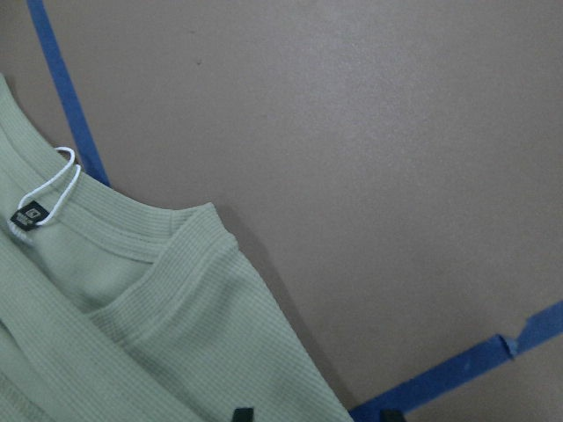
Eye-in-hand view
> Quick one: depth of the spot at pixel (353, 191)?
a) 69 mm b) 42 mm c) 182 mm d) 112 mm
c
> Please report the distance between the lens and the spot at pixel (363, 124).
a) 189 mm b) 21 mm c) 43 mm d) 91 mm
a
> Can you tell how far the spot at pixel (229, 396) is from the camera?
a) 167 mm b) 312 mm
a
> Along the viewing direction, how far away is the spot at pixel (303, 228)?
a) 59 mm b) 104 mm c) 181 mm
c
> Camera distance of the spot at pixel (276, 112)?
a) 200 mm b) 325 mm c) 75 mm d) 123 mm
a
